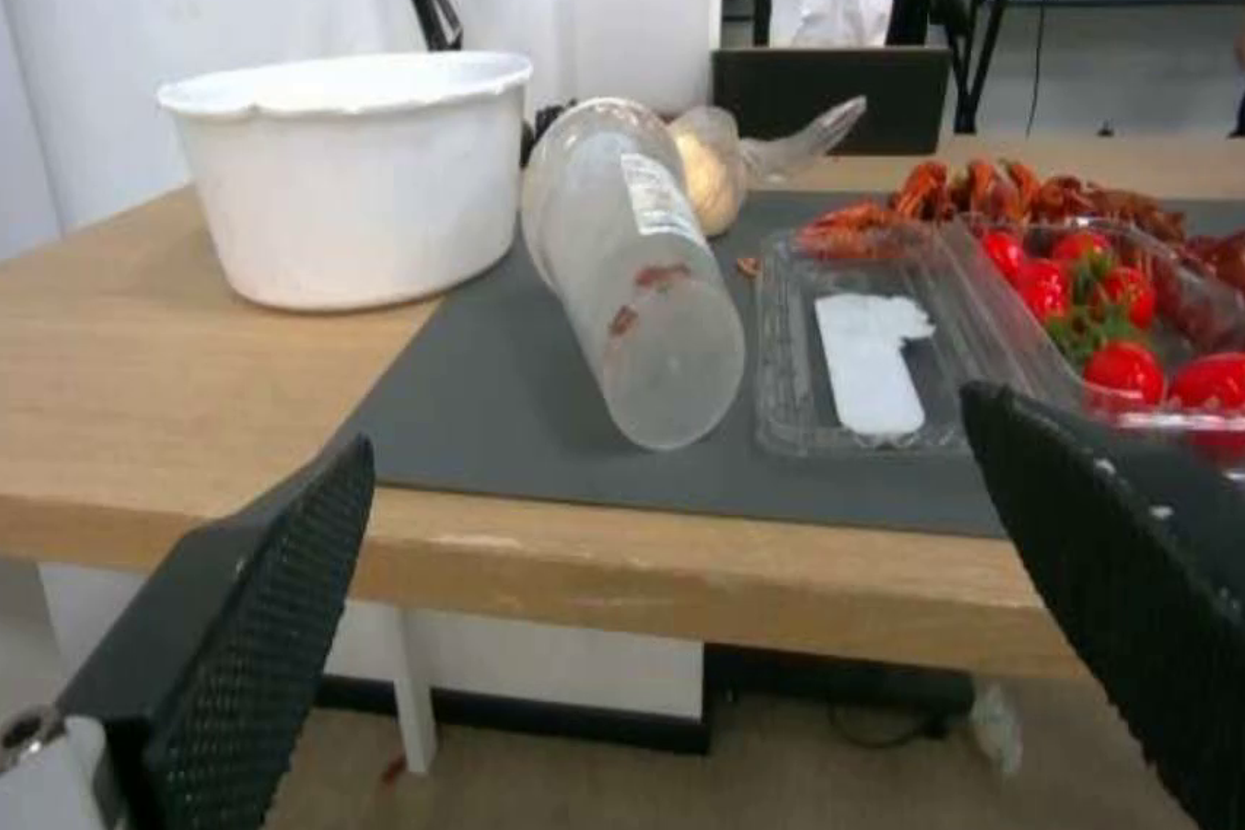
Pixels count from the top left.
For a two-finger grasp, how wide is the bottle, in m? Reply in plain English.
To grasp the bottle, the gripper must open about 0.067 m.
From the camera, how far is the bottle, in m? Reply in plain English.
The z-distance from the camera to the bottle is 0.271 m.
